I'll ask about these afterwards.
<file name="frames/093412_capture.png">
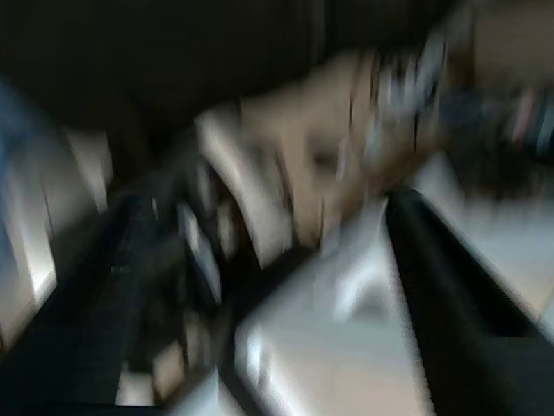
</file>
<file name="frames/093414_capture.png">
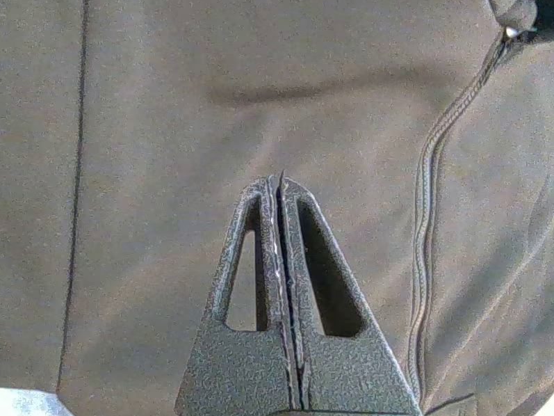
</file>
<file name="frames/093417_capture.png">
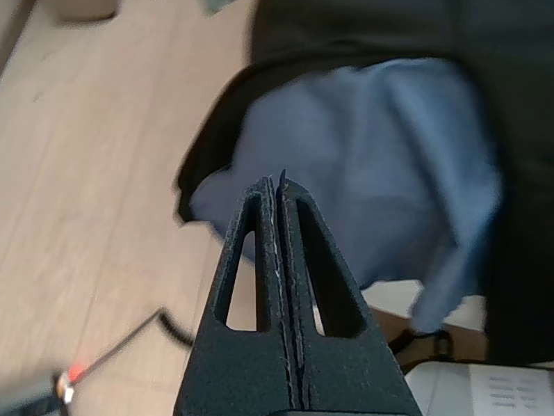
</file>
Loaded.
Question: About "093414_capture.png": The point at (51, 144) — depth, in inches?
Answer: 7.1 in

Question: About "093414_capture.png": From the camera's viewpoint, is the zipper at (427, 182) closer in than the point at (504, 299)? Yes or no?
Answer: Yes

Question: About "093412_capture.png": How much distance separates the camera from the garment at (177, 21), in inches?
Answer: 9.7 in

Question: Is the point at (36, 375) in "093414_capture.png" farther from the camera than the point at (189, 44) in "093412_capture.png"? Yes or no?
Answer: No

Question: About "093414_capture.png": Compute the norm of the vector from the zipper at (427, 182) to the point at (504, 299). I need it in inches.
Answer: 6.0 in

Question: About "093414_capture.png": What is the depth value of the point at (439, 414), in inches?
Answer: 15.7 in

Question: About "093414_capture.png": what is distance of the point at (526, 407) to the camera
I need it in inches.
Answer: 18.0 in

